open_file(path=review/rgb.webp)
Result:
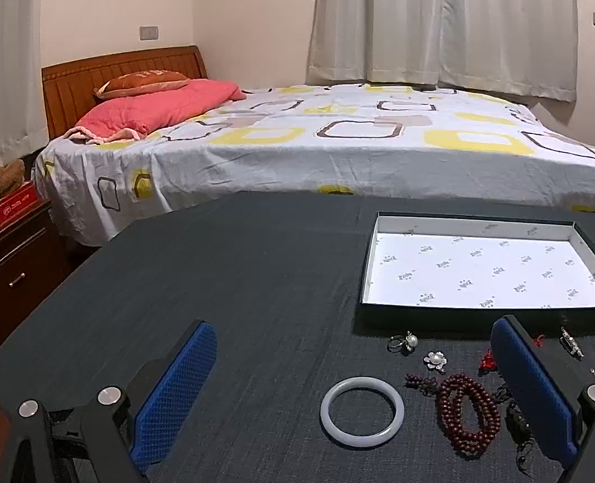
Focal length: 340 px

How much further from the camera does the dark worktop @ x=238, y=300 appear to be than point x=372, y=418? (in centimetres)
16.0 cm
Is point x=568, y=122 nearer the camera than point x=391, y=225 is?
no
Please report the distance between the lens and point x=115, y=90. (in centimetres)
128.3 cm
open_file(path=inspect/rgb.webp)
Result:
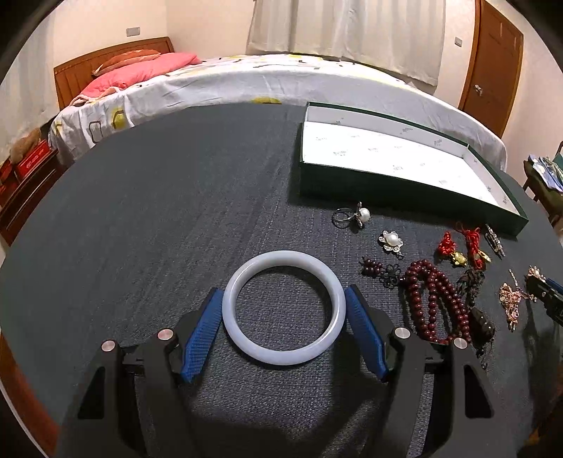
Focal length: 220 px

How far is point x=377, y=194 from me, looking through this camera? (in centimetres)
17.3 cm
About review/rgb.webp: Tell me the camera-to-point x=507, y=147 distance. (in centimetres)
64.1 cm
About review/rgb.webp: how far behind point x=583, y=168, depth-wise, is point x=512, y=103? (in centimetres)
102.0 cm
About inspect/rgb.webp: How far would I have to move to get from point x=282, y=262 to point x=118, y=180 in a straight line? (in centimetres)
24.9 cm
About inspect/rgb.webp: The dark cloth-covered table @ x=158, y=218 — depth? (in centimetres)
16.9 cm
